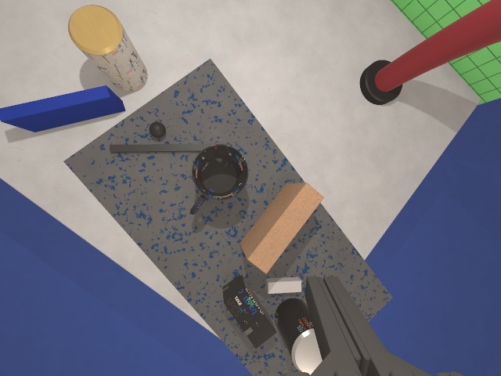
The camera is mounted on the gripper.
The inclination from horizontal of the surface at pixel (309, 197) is 0°.
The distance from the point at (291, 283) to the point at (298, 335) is 9.7 cm.
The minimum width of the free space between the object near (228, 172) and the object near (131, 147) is 1.3 cm.
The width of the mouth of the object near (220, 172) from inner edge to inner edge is 8.3 cm.
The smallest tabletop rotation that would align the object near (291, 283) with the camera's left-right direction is 1°.
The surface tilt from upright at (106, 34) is 90°.
